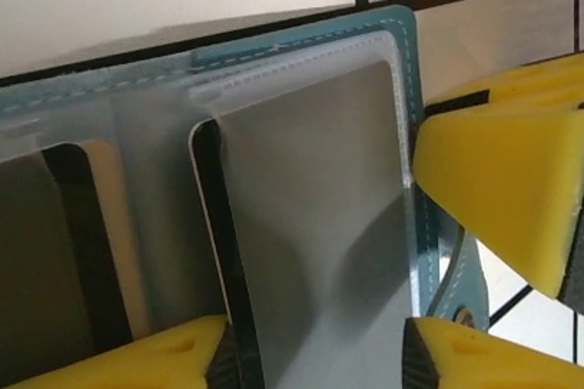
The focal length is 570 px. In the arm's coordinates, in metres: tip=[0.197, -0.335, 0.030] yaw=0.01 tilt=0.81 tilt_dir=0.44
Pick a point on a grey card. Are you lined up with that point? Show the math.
Grey card: at (312, 249)
Spot straight below the gripper: (265, 310)
Gap right in the picture ~ 0.012 m
Gap up in the picture ~ 0.009 m
Picture right, in the arm's axes = (cos(yaw), sin(yaw)) = (cos(0.01), sin(0.01)) = (1.000, 0.010)
Picture up, in the arm's axes = (-sin(yaw), cos(yaw)) = (-0.010, 1.000)
Move = gap right * picture right + gap up * picture up = 0.012 * (1.000, 0.010) + 0.009 * (-0.010, 1.000) = (0.012, 0.009) m
Target = tip + move = (0.197, -0.335) + (0.012, 0.009) = (0.209, -0.326) m
Length of the move = sqrt(0.012**2 + 0.009**2) = 0.015 m
Lined up (within 0.02 m)? 0.015 < 0.02, so yes
